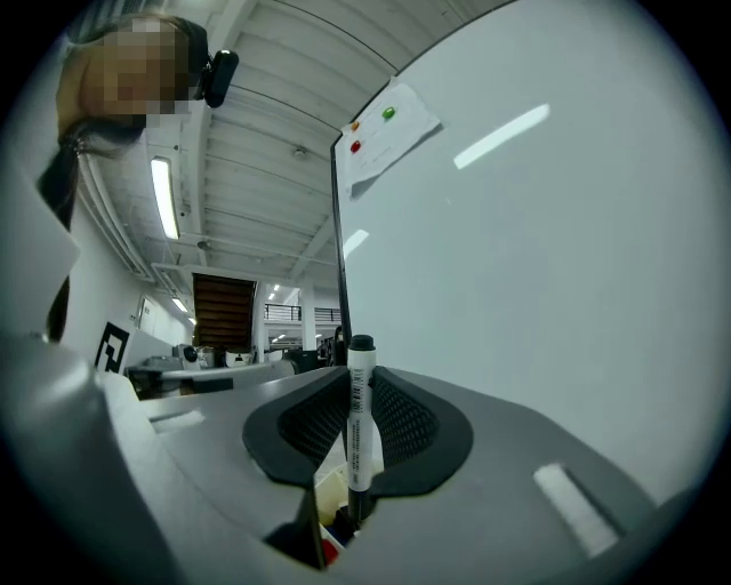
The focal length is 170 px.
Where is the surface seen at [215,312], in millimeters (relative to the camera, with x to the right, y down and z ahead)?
(-3106, 484, 2873)

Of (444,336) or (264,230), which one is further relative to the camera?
(264,230)

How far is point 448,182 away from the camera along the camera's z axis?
15.7 centimetres

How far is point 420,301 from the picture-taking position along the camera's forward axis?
0.558ft

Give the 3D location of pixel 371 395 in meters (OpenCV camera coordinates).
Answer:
(0.003, 0.066, 0.096)

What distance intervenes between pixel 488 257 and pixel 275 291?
3.830 metres

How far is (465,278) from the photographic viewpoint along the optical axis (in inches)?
5.47

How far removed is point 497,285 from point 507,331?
3.7 cm

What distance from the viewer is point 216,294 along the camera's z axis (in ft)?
9.125

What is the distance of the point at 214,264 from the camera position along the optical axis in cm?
233.8

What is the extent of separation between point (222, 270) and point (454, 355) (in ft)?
11.321

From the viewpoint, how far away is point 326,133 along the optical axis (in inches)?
45.57

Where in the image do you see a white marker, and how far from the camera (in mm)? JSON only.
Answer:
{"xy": [360, 434], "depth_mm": 95}

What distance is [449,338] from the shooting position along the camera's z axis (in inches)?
5.62

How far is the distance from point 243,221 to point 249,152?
971 mm

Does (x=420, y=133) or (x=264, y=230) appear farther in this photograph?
(x=264, y=230)

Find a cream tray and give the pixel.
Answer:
[330, 487]

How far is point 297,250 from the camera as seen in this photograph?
8.919ft

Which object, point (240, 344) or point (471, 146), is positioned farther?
point (240, 344)
